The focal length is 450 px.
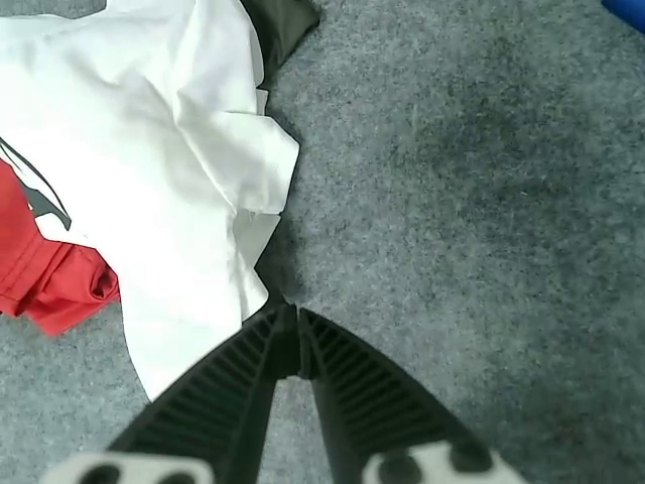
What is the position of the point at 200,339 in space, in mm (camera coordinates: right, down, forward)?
(-62, 50, 235)

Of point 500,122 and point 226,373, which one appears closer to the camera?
point 226,373

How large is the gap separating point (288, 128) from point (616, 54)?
18.2 centimetres

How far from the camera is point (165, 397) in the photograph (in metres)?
0.095

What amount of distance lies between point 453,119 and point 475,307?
10.6cm

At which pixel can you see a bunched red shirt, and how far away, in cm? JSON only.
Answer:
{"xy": [50, 283], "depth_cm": 28.0}

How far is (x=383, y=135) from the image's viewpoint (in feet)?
0.866

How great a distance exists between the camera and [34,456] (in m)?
0.308

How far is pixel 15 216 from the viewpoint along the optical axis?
276 mm

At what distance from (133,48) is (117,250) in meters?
0.096

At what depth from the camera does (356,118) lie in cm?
26.7

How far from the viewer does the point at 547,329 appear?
24.7cm

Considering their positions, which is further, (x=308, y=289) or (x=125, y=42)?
(x=308, y=289)

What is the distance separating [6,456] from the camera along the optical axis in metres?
0.312

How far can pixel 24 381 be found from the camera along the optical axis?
1.015ft

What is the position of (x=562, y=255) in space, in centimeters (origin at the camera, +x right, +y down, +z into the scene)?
(13.1, 0.7, 24.6)

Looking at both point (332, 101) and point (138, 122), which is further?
point (332, 101)

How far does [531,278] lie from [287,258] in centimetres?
13.8
